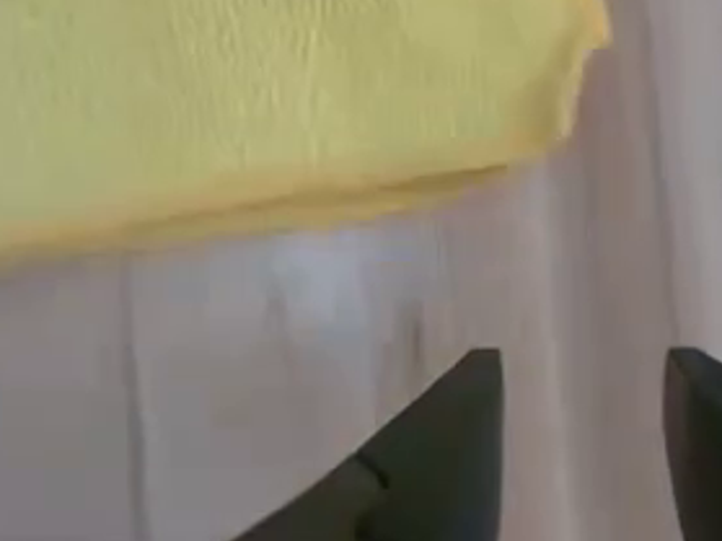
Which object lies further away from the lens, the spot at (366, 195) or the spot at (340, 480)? spot at (366, 195)
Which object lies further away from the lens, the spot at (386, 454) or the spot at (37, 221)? spot at (37, 221)
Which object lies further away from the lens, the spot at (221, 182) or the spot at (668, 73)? spot at (668, 73)
